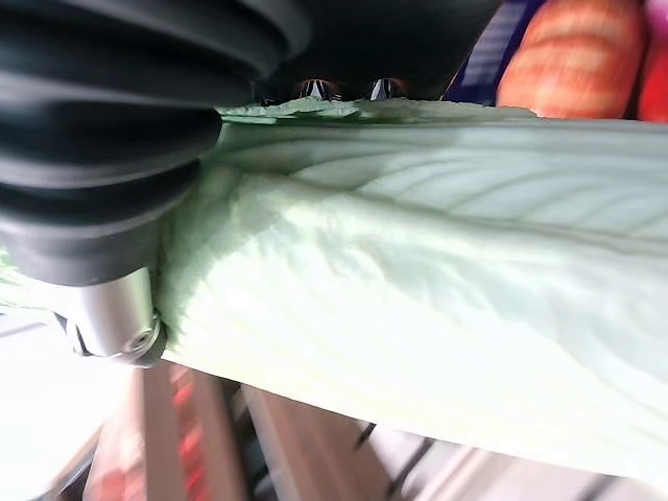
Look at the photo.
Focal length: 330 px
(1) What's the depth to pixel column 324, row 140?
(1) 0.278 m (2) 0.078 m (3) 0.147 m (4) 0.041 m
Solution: (2)
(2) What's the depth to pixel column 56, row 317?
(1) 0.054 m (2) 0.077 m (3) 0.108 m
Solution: (2)
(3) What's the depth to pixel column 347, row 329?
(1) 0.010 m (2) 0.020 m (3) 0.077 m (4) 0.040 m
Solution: (3)
